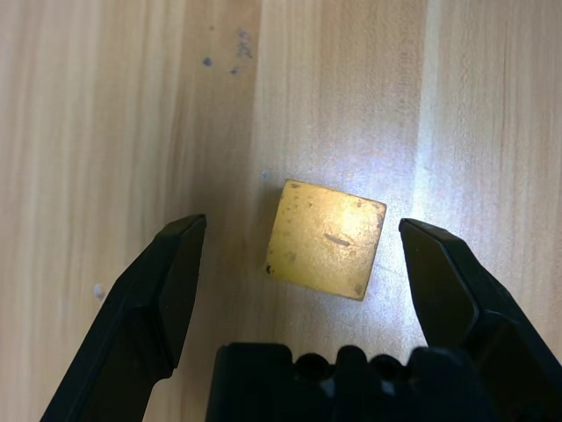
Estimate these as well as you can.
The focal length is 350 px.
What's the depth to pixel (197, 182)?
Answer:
Roughly 16.4 centimeters.
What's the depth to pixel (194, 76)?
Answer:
Roughly 16.4 centimeters.
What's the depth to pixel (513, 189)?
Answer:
Roughly 15.7 centimeters.
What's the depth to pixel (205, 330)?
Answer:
Roughly 16.4 centimeters.
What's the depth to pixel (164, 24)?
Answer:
Roughly 16.4 centimeters.
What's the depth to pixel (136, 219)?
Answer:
Roughly 16.5 centimeters.
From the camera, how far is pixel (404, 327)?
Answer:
Roughly 15.9 centimeters.
